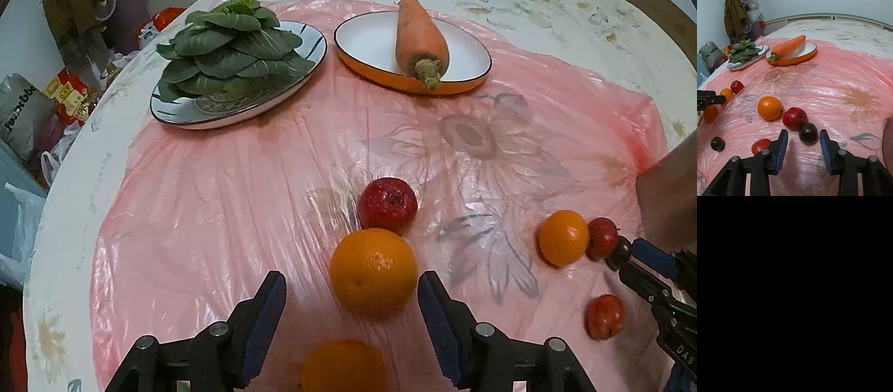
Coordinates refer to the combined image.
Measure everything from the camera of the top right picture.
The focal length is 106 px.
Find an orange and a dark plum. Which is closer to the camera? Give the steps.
Orange: pixel (769, 108), depth ≈ 15.4 cm
Dark plum: pixel (808, 134), depth ≈ 12.6 cm
Comparison: 12.6 < 15.4
Closer: dark plum
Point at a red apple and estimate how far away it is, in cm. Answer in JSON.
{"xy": [795, 118], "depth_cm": 13.9}
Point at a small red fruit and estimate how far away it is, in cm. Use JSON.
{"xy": [760, 145], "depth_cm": 11.5}
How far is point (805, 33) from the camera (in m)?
0.494
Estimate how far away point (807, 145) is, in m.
0.132
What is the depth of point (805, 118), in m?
0.144
